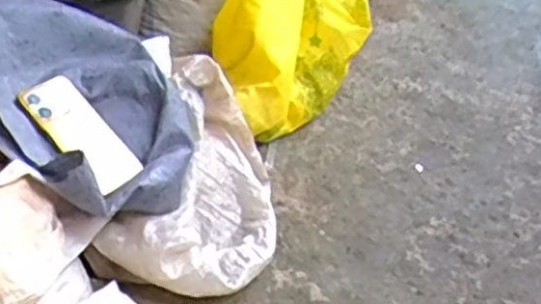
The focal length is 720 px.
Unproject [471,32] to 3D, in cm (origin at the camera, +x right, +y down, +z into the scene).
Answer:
(41.0, -24.5, 147.9)

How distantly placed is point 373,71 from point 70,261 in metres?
0.726

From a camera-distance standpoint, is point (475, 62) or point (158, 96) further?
point (475, 62)

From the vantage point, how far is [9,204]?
707mm

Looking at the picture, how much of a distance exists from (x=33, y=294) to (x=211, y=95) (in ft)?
1.445

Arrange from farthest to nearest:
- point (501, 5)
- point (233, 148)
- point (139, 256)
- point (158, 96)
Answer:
point (501, 5)
point (233, 148)
point (158, 96)
point (139, 256)

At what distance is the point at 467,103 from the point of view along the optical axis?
4.236ft

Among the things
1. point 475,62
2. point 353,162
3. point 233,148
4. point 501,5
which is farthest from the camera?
point 501,5

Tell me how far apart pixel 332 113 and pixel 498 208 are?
32.0cm

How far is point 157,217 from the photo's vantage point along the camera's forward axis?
0.858 m

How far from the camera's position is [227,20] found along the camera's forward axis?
1.175 m

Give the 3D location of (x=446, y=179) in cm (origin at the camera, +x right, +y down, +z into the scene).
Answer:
(27.4, 4.3, 113.3)

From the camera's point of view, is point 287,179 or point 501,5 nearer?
point 287,179

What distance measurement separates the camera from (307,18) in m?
1.153

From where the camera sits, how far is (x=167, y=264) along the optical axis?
32.76 inches

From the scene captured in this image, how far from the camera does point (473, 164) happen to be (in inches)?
45.62

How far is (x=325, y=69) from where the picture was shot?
1182 millimetres

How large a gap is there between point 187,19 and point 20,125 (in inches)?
19.21

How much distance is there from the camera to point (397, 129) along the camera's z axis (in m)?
1.218

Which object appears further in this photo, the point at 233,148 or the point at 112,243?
the point at 233,148

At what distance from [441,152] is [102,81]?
0.567m

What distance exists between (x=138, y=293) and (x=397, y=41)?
79.9cm

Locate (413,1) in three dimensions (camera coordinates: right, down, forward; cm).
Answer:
(30.6, -32.3, 154.6)
